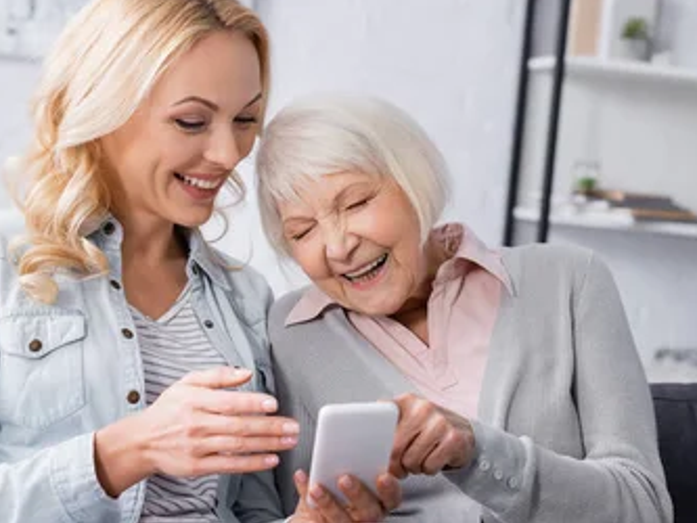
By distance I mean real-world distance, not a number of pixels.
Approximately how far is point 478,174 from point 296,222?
179 cm

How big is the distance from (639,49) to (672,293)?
2.30 ft

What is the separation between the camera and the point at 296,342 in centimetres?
188

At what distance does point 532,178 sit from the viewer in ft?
11.8

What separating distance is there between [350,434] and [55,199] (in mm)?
544

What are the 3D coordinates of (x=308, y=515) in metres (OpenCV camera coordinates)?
(-0.05, 0.30, 1.63)

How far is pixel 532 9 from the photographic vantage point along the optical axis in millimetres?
3501

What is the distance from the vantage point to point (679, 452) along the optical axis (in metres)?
2.07

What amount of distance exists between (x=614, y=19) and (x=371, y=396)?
6.39 feet

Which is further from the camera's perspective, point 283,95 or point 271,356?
point 283,95

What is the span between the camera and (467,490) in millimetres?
1595

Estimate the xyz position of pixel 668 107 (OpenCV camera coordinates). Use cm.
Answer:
(86, -42, 370)

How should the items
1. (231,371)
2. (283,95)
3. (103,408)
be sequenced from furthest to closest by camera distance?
(283,95) → (103,408) → (231,371)

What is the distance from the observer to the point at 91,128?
1.67 meters

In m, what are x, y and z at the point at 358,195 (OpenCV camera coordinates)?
(0.01, -0.09, 1.79)

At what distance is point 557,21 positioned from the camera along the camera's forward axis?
345cm

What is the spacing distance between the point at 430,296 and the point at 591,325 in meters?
0.23

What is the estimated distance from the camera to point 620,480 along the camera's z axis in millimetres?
1676

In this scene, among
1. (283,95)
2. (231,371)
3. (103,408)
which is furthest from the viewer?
(283,95)

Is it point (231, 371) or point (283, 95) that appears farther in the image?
point (283, 95)

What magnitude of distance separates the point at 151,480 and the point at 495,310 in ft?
1.68

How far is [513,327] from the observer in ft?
6.01

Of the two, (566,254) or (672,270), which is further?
(672,270)
